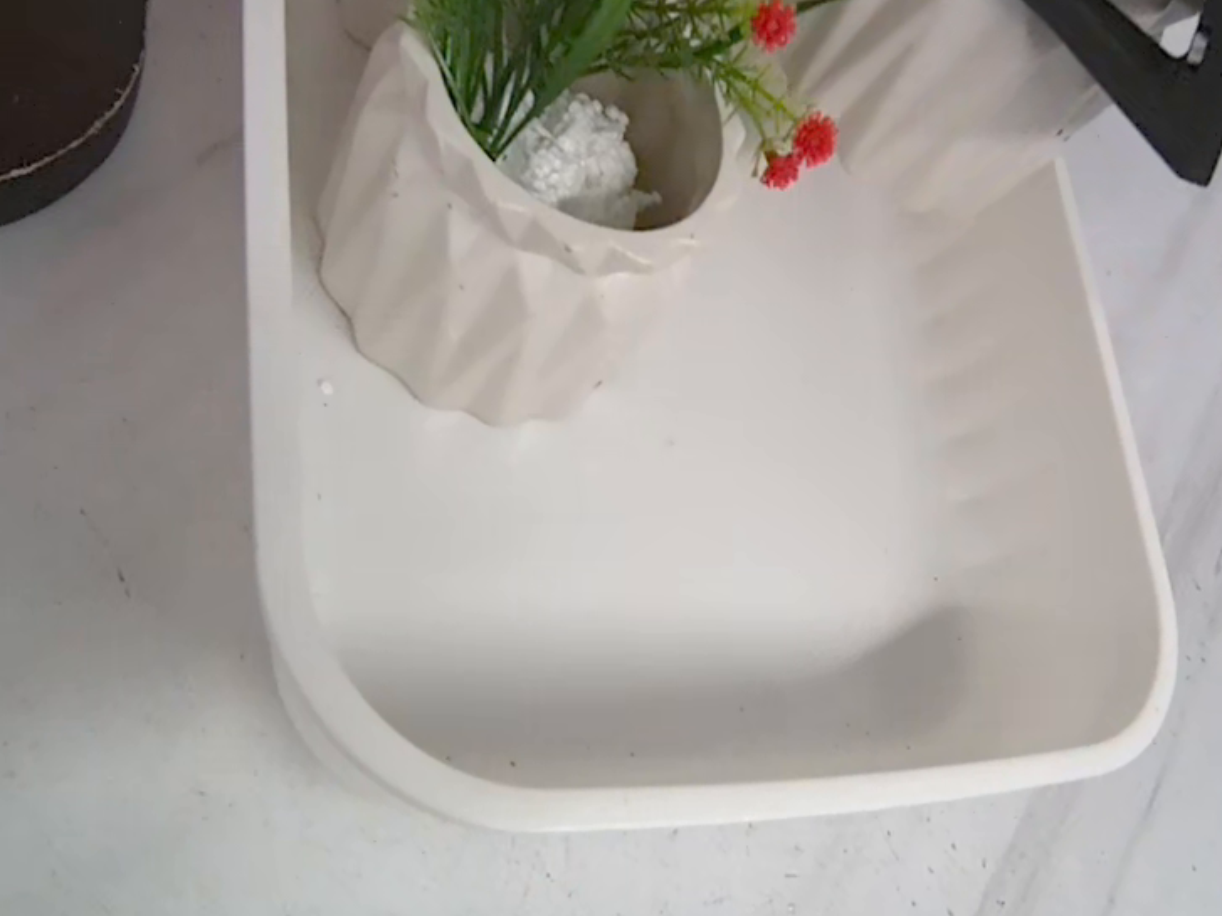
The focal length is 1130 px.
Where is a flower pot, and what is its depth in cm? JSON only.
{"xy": [491, 294], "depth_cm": 26.1}
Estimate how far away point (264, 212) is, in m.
0.218
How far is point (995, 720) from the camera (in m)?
0.353
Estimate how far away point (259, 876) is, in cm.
24.3
